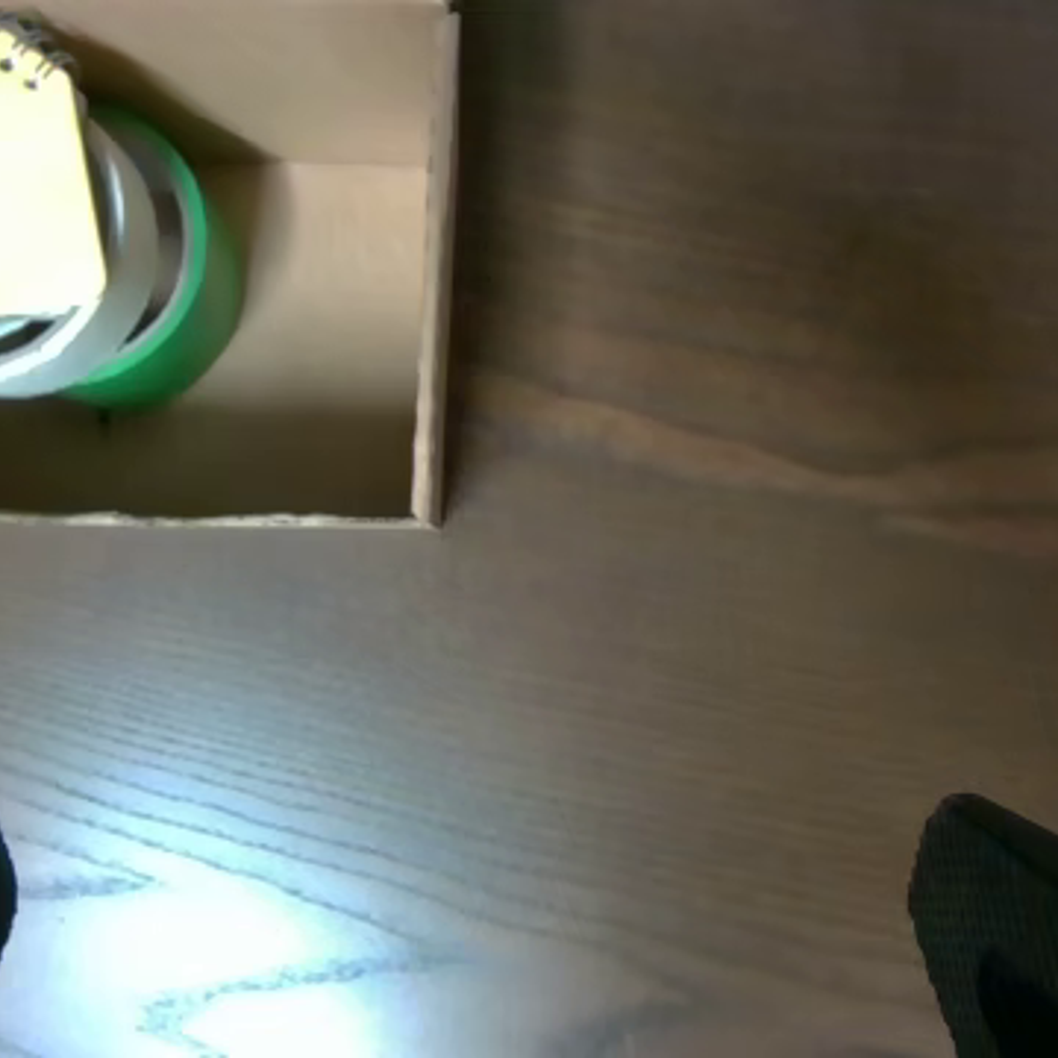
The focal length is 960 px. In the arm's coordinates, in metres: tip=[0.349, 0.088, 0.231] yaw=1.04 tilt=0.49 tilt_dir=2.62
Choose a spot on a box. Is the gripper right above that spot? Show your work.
Box: pixel (298, 89)
Going straight down, the gripper lands at: (459, 669)
Gap right in the picture ≈ -0.051 m
Gap up in the picture ≈ 0.179 m
Picture right, in the arm's axes = (cos(yaw), sin(yaw)) = (cos(1.04), sin(1.04)) = (0.506, 0.862)
Picture up, in the arm's axes = (-sin(yaw), cos(yaw)) = (-0.862, 0.506)
Move = gap right × picture right + gap up × picture up = -0.051 × (0.506, 0.862) + 0.179 × (-0.862, 0.506) = (-0.180, 0.047) m
New position = tip + move = (0.349, 0.088) + (-0.180, 0.047) = (0.169, 0.135) m
Distance to move = √((-0.180)² + 0.047²) = 0.186 m
Lined up (within 0.02 m)? 0.186 ≥ 0.02, so no
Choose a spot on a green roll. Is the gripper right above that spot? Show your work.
Green roll: pixel (174, 348)
Going straight down, the gripper lands at: (459, 669)
Gap right in the picture ≈ -0.091 m
Gap up in the picture ≈ 0.103 m
Picture right, in the arm's axes = (cos(yaw), sin(yaw)) = (cos(1.04), sin(1.04)) = (0.506, 0.862)
Picture up, in the arm's axes = (-sin(yaw), cos(yaw)) = (-0.862, 0.506)
Move = gap right × picture right + gap up × picture up = -0.091 × (0.506, 0.862) + 0.103 × (-0.862, 0.506) = (-0.135, -0.026) m
New position = tip + move = (0.349, 0.088) + (-0.135, -0.026) = (0.214, 0.062) m
Distance to move = √((-0.135)² + (-0.026)²) = 0.137 m
Lined up (within 0.02 m)? 0.137 ≥ 0.02, so no
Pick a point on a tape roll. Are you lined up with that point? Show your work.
Tape roll: pixel (83, 339)
Going straight down, the gripper lands at: (459, 669)
Gap right in the picture ≈ -0.104 m
Gap up in the picture ≈ 0.097 m
Picture right, in the arm's axes = (cos(yaw), sin(yaw)) = (cos(1.04), sin(1.04)) = (0.506, 0.862)
Picture up, in the arm's axes = (-sin(yaw), cos(yaw)) = (-0.862, 0.506)
Move = gap right × picture right + gap up × picture up = -0.104 × (0.506, 0.862) + 0.097 × (-0.862, 0.506) = (-0.136, -0.041) m
New position = tip + move = (0.349, 0.088) + (-0.136, -0.041) = (0.213, 0.047) m
Distance to move = √((-0.136)² + (-0.041)²) = 0.142 m
Lined up (within 0.02 m)? 0.142 ≥ 0.02, so no
